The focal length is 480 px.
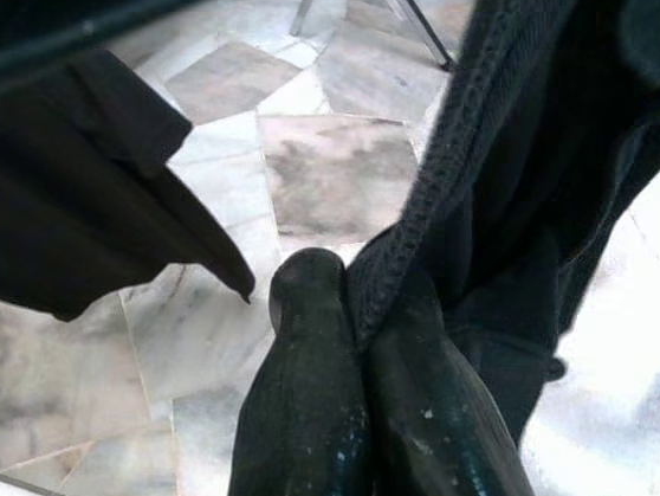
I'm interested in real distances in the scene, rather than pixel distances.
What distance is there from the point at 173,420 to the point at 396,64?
905mm

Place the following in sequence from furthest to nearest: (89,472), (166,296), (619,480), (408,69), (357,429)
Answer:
(408,69) → (166,296) → (89,472) → (619,480) → (357,429)

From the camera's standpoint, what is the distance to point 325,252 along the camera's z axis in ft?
0.306

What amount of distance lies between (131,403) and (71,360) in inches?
6.42

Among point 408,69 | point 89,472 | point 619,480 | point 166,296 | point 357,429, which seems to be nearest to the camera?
point 357,429

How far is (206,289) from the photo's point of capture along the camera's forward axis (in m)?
0.931

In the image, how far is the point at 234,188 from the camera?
3.405ft

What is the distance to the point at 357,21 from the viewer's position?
1.234m

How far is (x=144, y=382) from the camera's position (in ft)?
2.821

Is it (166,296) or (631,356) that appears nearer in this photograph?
(631,356)

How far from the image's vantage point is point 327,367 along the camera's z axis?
0.061 metres

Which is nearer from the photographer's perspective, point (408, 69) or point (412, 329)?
point (412, 329)

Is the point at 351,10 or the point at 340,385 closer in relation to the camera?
the point at 340,385

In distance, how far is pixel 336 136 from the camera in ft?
3.478

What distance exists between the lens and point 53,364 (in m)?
0.907

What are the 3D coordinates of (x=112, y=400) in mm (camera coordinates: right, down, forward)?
(-390, 275, 854)

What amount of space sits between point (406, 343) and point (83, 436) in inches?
37.17

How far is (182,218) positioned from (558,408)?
62.3 cm

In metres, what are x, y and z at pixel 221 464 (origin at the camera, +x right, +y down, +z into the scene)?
(-0.177, 0.355, 0.775)

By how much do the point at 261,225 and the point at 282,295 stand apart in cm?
91.0

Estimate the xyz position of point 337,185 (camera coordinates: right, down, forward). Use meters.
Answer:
(0.016, -0.129, 0.998)

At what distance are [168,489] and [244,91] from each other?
0.880m

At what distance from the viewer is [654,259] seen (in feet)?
2.693
